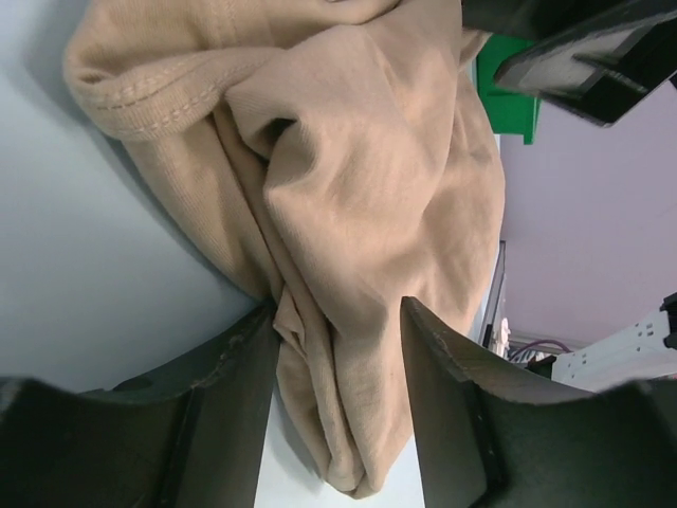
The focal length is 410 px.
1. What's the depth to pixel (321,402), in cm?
14.8cm
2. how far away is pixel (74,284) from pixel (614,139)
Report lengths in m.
0.758m
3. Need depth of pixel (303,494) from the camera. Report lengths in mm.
177mm
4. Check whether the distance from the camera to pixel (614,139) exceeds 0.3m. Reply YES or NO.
YES
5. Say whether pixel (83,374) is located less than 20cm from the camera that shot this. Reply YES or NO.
YES
